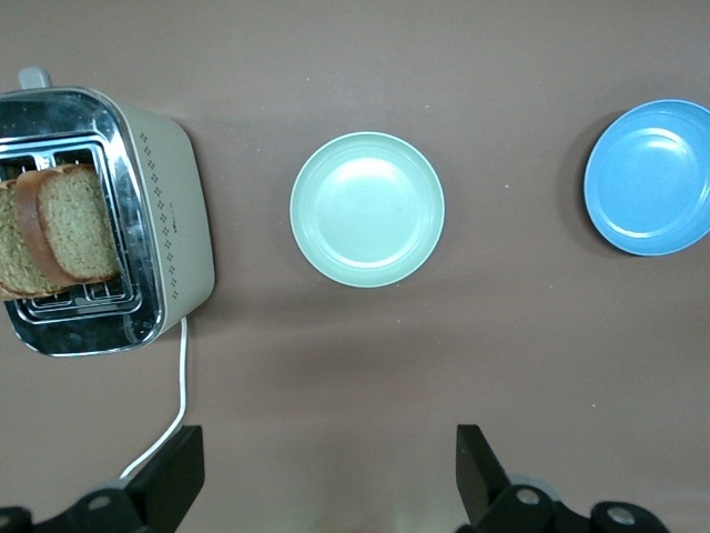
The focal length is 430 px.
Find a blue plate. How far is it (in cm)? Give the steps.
Position in the image: (647, 180)
Opposite edges: (647, 103), (647, 254)
Size in pixels = 254 - 103 = 151 px
Physical size: about 19.4 cm
Distance from the camera = focal length * physical size / size in pixels = 430 * 19.4 / 151 = 55.2 cm
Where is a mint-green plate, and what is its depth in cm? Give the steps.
Position in the image: (368, 194)
Opposite edges: (367, 132), (367, 287)
Size in pixels = 287 - 132 = 155 px
Physical size: about 19.8 cm
Distance from the camera = focal length * physical size / size in pixels = 430 * 19.8 / 155 = 54.9 cm
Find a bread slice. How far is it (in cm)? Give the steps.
Position in the image: (62, 213)
Opposite edges: (52, 168), (77, 283)
Size in pixels = sqrt((77 - 52)^2 + (283 - 168)^2) = 118 px
Physical size: about 10.0 cm
Distance from the camera = focal length * physical size / size in pixels = 430 * 10.0 / 118 = 36.4 cm
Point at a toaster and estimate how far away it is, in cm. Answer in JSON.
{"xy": [52, 127], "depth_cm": 37.8}
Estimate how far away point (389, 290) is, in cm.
59.8
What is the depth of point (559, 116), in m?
0.555
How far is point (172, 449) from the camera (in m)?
0.131
